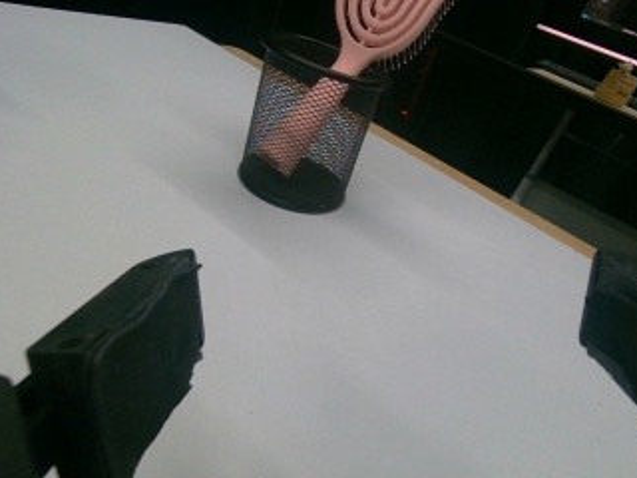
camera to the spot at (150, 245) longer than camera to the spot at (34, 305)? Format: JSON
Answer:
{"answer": true}
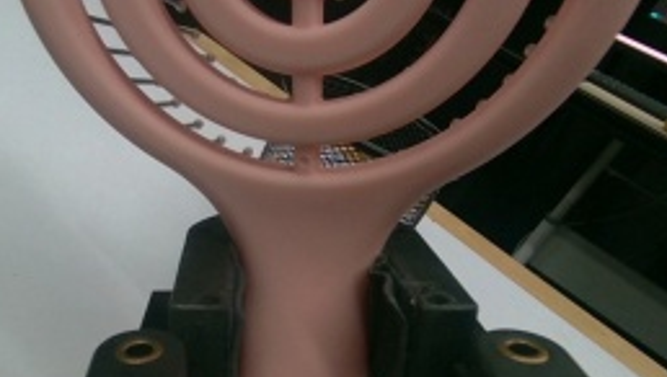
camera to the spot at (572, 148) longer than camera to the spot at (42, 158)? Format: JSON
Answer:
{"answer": true}
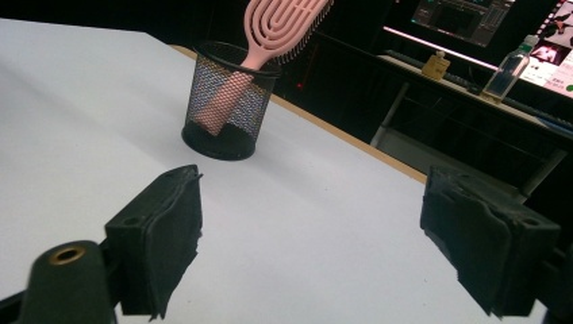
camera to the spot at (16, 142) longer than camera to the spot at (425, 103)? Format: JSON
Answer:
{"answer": false}
